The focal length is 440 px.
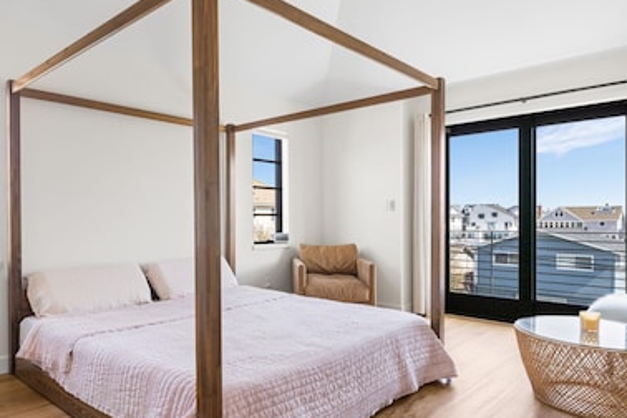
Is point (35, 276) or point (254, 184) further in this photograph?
point (254, 184)

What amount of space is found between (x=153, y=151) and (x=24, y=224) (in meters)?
1.22

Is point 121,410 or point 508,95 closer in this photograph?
point 121,410

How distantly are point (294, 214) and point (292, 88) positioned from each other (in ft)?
4.70

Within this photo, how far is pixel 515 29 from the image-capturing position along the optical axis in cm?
392

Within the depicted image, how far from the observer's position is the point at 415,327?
2790mm

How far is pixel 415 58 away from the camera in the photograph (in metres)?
4.45

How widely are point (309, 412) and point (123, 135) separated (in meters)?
2.74

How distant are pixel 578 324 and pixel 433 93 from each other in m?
1.77

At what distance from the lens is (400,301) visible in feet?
16.5

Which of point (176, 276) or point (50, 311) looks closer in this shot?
point (50, 311)

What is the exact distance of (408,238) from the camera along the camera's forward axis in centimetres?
515

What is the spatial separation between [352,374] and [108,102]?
280 cm

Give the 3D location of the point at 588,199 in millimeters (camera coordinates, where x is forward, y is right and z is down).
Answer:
(4309, 2504, -70)

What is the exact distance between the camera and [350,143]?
5.45 m

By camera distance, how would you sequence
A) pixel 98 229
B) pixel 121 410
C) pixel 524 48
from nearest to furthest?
pixel 121 410 < pixel 98 229 < pixel 524 48

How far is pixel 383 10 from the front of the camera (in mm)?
3984

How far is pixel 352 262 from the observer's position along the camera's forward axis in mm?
4927

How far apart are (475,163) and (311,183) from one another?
1.87m

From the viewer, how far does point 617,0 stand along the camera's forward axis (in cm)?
351

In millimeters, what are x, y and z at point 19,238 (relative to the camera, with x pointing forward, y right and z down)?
(2902, -2050, 204)

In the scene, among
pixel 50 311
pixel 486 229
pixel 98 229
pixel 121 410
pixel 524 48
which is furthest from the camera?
pixel 486 229

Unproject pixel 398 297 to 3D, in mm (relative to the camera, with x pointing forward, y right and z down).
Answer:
(5027, 936, 1010)
